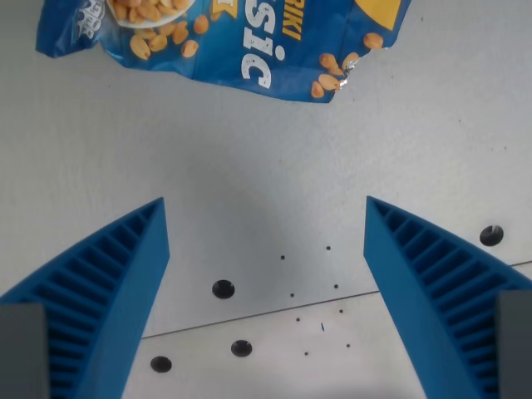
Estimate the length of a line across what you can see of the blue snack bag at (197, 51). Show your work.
True span ≈ 18.9 cm
Endpoints: (38, 51), (368, 51)
Apparent span = 368 - 38 = 330 px
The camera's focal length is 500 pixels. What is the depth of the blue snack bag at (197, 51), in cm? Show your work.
Distance = focal length × true span / apparent span = 500 × 18.9 / 330 = 28.6 cm
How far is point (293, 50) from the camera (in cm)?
30.0
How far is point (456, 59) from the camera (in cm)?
32.6
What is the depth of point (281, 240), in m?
0.381
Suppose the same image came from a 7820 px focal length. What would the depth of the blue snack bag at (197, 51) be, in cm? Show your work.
Distance = focal length × true span / apparent span = 7820 × 18.9 / 330 = 447.9 cm
